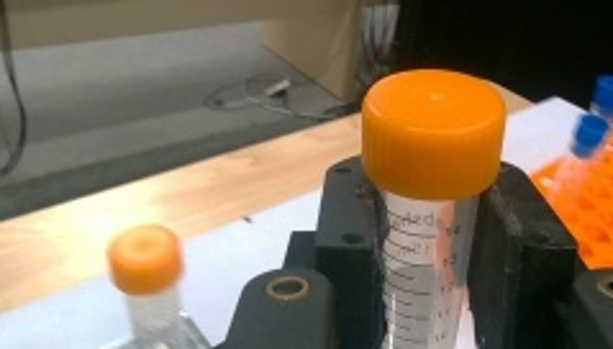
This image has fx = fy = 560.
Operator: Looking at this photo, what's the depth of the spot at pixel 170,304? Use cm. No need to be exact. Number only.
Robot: 17
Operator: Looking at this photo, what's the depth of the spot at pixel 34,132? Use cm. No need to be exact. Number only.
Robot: 171
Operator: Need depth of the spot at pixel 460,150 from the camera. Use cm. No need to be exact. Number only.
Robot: 8
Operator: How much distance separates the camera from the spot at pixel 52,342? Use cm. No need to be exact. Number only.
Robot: 29
